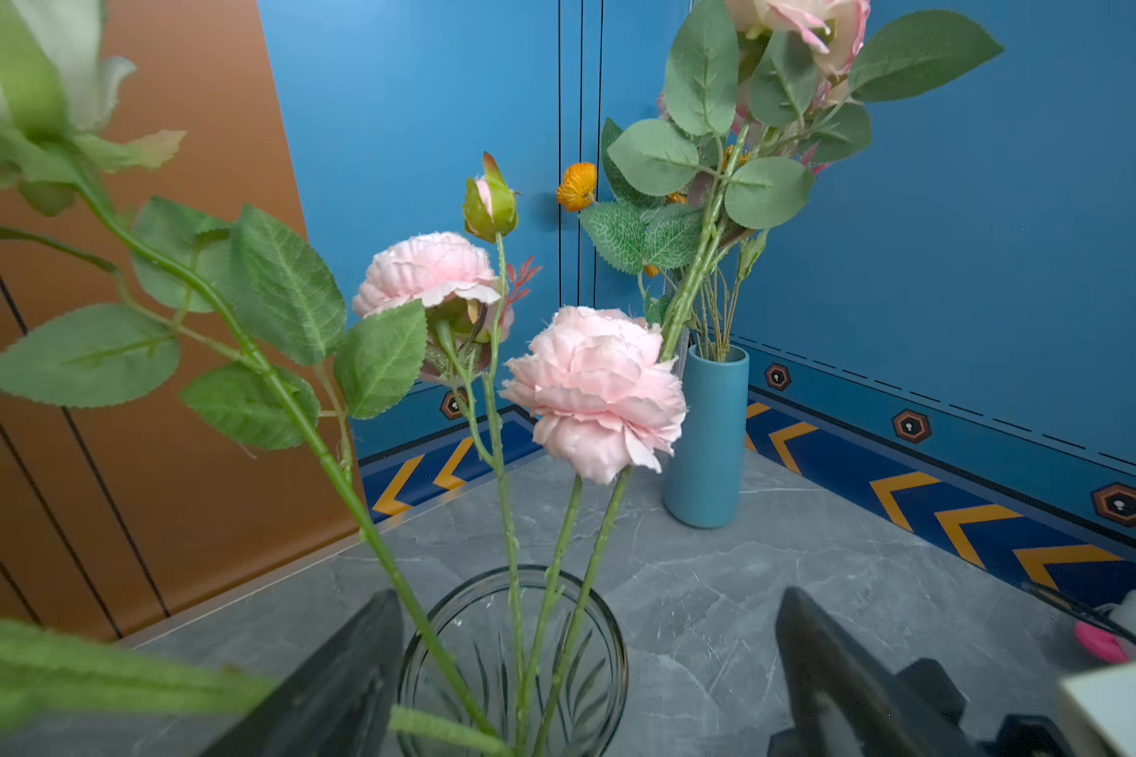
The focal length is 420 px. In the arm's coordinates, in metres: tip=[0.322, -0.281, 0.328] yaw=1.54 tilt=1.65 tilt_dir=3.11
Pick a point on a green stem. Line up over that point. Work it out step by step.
Green stem: at (578, 610)
Going straight down, the gripper lands: below the picture
Offset right in the picture ≈ 0.000 m
Offset up in the picture ≈ 0.082 m
Picture right, in the arm's axes = (cos(yaw), sin(yaw)) = (cos(1.54), sin(1.54)) = (0.031, 1.000)
Picture up, in the arm's axes = (-sin(yaw), cos(yaw)) = (-1.000, 0.031)
Move = offset right · picture right + offset up · picture up = 0.000 · (0.031, 1.000) + 0.082 · (-1.000, 0.031) = (-0.082, 0.003) m
New position = tip + move = (0.322, -0.281) + (-0.082, 0.003) = (0.240, -0.278) m
Length of the move = √((-0.082)² + 0.003²) = 0.082 m
Lined up before moving (within 0.02 m)? 0.082 ≥ 0.02, so no
